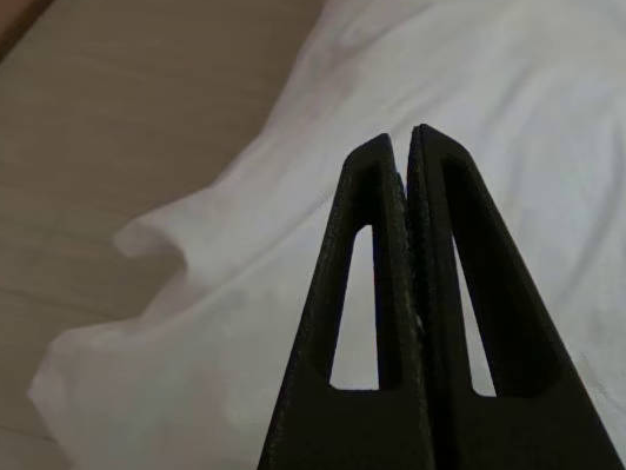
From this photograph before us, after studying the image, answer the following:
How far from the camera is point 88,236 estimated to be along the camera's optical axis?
1.198m

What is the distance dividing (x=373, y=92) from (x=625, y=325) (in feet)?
0.783

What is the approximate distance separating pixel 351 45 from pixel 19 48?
104.4 cm

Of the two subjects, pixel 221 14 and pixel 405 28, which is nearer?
pixel 405 28

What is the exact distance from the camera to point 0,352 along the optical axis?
1.045 meters

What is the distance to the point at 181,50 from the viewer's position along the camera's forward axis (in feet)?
5.148

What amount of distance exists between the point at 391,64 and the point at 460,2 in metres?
0.098

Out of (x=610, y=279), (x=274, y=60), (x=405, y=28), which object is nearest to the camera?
(x=610, y=279)

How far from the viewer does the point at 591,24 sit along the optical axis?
2.037 feet

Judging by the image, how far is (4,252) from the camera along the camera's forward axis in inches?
45.42

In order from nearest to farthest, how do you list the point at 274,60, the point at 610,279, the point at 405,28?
the point at 610,279
the point at 405,28
the point at 274,60

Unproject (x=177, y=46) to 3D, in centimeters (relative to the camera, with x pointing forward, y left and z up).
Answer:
(157.2, 27.8, 39.1)

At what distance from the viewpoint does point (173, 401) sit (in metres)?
0.574

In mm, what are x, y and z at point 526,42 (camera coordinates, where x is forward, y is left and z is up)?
(582, -167, 149)

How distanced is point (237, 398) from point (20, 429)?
54.4cm

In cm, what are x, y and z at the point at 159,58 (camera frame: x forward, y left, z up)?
(153.8, 30.7, 35.8)

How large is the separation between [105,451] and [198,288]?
0.188 m

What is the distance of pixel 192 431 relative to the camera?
0.581m

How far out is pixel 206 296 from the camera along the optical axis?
0.528 metres

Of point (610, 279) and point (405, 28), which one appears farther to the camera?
point (405, 28)

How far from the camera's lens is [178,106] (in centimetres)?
144.3

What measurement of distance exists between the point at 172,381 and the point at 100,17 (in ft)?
4.035
